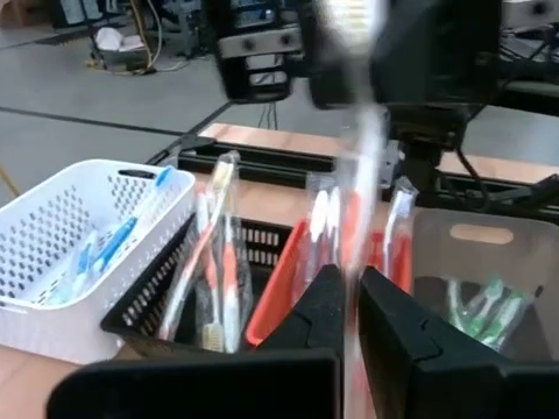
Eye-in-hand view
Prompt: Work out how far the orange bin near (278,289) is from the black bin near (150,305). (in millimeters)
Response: 111 mm

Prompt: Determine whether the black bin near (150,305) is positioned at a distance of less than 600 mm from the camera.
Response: Yes

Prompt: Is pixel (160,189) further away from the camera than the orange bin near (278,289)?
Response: Yes

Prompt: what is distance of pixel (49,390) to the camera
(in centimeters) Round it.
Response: 31 cm

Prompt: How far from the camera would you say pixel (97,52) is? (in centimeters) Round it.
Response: 402 cm

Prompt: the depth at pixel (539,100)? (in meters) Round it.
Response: 0.70 m

